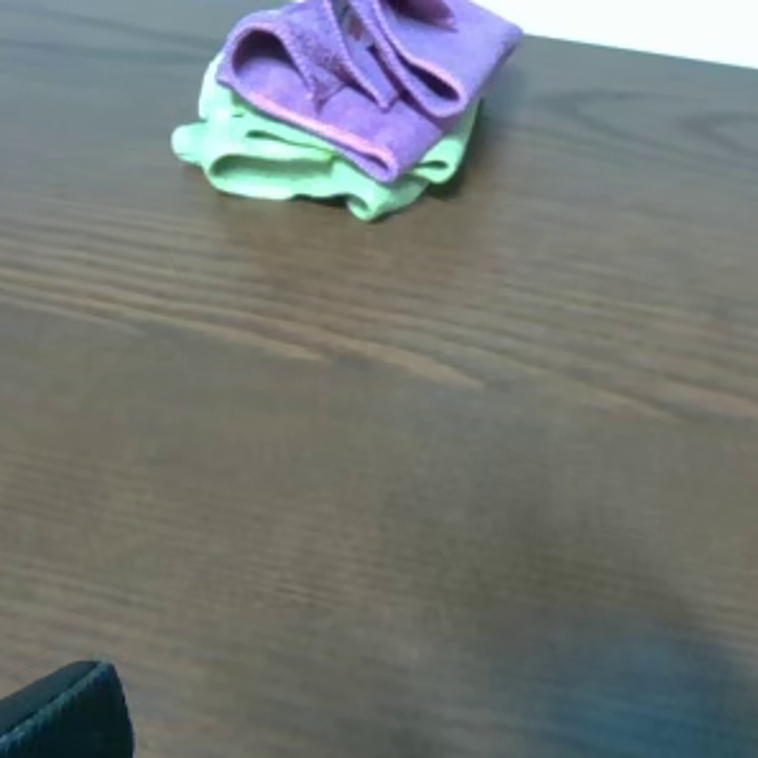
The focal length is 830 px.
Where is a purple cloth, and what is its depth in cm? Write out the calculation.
Position in the image: (368, 62)
Edges: (284, 8), (460, 112)
Span in the image = √((460 − 284)² + (112 − 8)²) = 204 px
Actual span ≈ 8.4 cm
Depth = focal length × actual span ÷ span in the image = 830 × 8.4 ÷ 204 = 34.2 cm
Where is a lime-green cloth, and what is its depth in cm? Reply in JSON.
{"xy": [266, 162], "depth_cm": 37.8}
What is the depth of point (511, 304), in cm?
35.7
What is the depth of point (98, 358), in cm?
31.3
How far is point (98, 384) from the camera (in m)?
0.305
